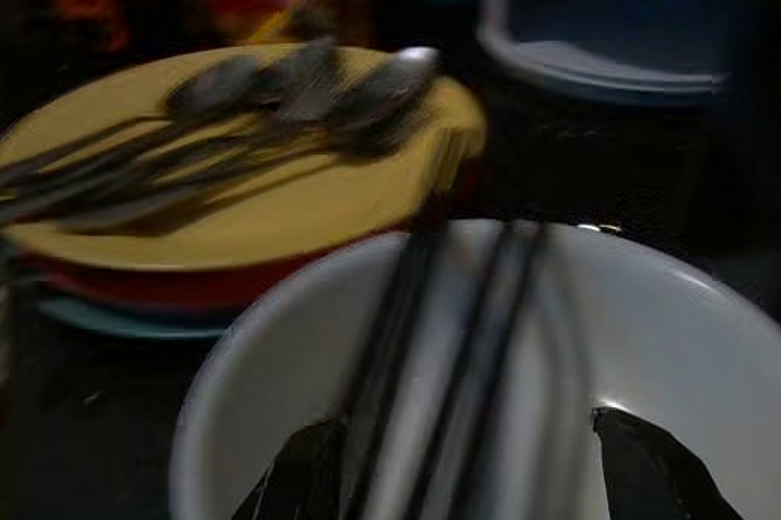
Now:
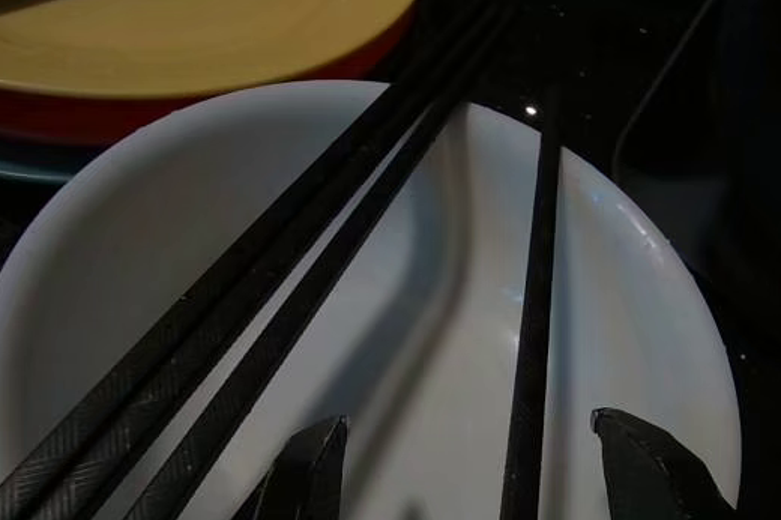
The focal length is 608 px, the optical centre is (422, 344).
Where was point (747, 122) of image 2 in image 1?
[772, 184]
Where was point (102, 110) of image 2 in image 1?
[247, 274]
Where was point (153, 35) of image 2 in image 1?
[275, 226]
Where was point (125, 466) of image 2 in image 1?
on the gripper
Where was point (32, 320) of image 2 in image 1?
[212, 413]
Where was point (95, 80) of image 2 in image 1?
[240, 255]
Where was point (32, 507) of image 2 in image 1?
on the gripper
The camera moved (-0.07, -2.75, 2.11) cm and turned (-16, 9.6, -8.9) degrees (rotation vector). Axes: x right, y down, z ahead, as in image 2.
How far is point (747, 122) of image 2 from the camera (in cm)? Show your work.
Match in image 1: (772, 184)
Lens distortion: small
With the camera's turn undone = (772, 184) rotated by (16, -9.6, 8.9) degrees = (708, 59)
Disparity in y = 59 - 122 = -63 px
Pixels from centre = 59 - 344 = -285 px
Depth = (focal length * move down - pixels from centre * move ahead) / disparity = (608 * (-2.75) - (-285) * 2.11) / (-63) = (-1672 - (-601.35)) / (-63) = -1070.65 / (-63) = 17.0 cm
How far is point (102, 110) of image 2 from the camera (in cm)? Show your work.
Match in image 1: (247, 274)
Lens distortion: small
With the camera's turn undone = (247, 274) rotated by (16, -9.6, 8.9) degrees = (139, 40)
Disparity in y = 40 - 110 = -70 px
Pixels from centre = 40 - 344 = -304 px
Depth = (focal length * move down - pixels from centre * move ahead) / disparity = (608 * (-2.75) - (-304) * 2.11) / (-70) = (-1672 - (-641.44)) / (-70) = -1030.56 / (-70) = 14.7 cm
